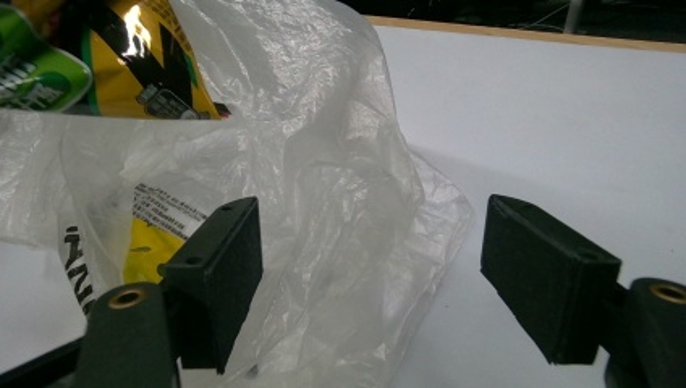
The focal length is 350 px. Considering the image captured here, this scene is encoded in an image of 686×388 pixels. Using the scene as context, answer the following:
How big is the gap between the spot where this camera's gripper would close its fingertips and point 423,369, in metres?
0.097

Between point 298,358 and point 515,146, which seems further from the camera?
point 515,146

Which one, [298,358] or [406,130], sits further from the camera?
[406,130]

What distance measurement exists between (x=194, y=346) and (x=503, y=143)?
0.248m

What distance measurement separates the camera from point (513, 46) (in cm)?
34.3

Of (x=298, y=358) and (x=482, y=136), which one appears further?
(x=482, y=136)

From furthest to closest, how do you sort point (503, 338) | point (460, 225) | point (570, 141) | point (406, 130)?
point (406, 130)
point (570, 141)
point (460, 225)
point (503, 338)

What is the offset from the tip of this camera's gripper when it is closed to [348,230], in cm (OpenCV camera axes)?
(-0.5, 1.6, 10.5)

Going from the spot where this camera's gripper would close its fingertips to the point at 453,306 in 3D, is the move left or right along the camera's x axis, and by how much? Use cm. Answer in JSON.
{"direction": "right", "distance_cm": 4.9}

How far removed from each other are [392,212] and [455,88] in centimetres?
16.1

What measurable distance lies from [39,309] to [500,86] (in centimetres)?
38.9

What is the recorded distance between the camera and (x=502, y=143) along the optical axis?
257 mm

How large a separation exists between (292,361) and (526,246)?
0.139m

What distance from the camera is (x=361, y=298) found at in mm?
191

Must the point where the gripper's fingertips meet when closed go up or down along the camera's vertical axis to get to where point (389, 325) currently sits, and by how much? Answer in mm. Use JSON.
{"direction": "down", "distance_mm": 61}

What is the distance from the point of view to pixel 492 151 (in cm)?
25.3

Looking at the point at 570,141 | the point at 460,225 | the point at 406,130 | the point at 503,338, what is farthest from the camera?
the point at 406,130

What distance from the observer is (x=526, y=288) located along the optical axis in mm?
81

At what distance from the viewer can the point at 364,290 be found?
0.194m

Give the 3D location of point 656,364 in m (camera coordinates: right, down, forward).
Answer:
(0.045, 0.025, 0.050)

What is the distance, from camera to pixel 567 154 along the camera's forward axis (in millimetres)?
237

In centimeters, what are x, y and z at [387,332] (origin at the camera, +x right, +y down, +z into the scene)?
(2.3, 7.0, 17.8)

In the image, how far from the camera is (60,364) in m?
0.058

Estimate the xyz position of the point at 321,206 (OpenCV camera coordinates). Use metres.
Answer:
(-0.014, 0.008, 0.226)

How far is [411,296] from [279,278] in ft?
0.250

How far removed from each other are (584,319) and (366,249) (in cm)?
14.5

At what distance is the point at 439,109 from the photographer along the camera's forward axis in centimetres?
29.9
